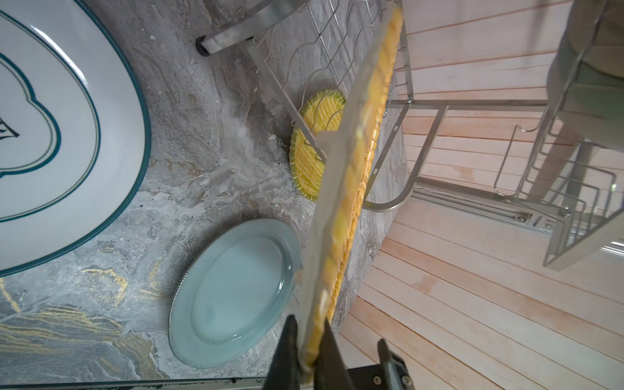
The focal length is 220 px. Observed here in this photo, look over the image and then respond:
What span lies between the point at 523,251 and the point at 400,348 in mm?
473

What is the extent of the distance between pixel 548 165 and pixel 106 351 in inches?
35.69

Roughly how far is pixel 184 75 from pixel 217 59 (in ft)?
0.132

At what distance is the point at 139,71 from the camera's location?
194mm

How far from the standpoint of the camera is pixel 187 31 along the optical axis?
0.693 feet

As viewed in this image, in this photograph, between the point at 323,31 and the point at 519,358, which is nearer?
the point at 323,31

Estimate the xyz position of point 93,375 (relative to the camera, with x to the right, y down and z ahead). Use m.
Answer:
(-0.223, 0.171, 0.228)

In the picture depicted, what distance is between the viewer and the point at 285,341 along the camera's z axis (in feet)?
0.250

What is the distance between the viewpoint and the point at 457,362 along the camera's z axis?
0.619m

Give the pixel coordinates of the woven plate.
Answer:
[351, 188]

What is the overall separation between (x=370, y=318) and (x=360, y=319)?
3.7 cm

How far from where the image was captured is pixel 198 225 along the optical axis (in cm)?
27.0

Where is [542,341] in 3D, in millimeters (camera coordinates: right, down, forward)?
(622, 343, 571)

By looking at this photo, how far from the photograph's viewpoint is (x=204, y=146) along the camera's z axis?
0.251 meters

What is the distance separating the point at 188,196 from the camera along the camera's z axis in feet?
0.827

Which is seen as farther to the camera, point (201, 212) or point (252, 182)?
point (252, 182)

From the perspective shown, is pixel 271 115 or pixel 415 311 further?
pixel 415 311

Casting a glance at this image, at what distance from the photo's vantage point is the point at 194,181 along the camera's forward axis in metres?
0.253
